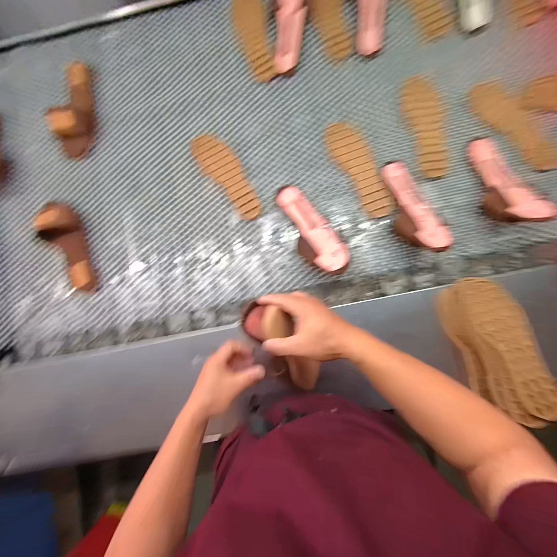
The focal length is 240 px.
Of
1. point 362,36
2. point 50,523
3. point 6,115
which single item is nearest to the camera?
point 362,36

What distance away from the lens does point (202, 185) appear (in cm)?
60.1

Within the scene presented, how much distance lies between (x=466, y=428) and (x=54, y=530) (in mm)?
1565

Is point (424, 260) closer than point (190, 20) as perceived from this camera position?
Yes

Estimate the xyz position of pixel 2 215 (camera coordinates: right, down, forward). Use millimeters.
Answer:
(-748, -171, 640)

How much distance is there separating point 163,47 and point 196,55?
4.08 inches

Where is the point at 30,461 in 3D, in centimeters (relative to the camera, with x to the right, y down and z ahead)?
(-60.9, 45.0, 57.9)

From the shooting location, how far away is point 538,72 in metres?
0.542

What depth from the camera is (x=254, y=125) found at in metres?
0.599

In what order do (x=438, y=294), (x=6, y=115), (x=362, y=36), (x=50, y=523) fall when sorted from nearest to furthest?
(x=438, y=294)
(x=362, y=36)
(x=6, y=115)
(x=50, y=523)

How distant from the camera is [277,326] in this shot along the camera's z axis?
33.6 cm

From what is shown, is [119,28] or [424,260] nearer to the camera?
[424,260]

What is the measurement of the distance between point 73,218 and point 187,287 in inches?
14.79

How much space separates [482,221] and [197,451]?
28.77 inches

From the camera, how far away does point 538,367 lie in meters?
0.428

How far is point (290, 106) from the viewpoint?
0.592 metres

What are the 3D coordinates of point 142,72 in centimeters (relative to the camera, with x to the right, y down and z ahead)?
(-37.9, -57.5, 65.8)

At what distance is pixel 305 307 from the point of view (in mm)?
332

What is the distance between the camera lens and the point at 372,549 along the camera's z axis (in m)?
0.170

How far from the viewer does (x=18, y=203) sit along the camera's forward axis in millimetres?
653

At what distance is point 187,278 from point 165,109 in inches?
18.75

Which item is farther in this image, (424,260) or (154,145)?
(154,145)

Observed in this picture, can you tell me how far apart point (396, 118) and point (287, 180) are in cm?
30.8
